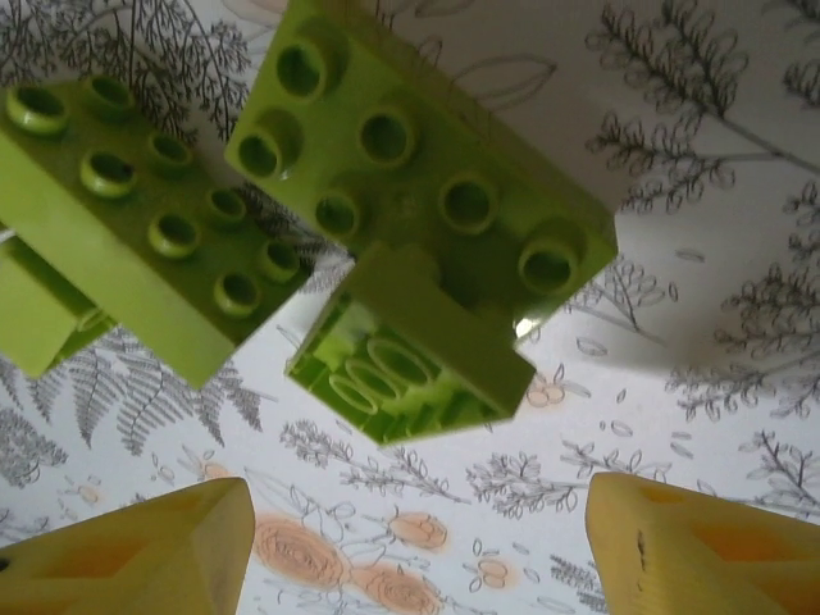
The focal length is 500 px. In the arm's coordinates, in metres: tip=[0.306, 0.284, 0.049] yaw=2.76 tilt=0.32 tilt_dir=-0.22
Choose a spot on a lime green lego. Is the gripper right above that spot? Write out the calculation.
Lime green lego: pixel (109, 197)
Where the gripper would land: (462, 386)
Error right in the image ≈ -0.061 m
Error up in the image ≈ 0.051 m
Image right, in the arm's axes = (cos(yaw), sin(yaw)) = (cos(2.76), sin(2.76)) = (-0.928, 0.372)
Image up, in the arm's axes = (-sin(yaw), cos(yaw)) = (-0.372, -0.928)
Move = error right * image right + error up * image up = -0.061 * (-0.928, 0.372) + 0.051 * (-0.372, -0.928) = (0.038, -0.070) m
Goal = tip + move = (0.306, 0.284) + (0.038, -0.070) = (0.344, 0.214) m
Distance to move = sqrt(0.038^2 + (-0.070)^2) = 0.080 m
Lined up (within 0.02 m)? 0.080 >= 0.02, so no
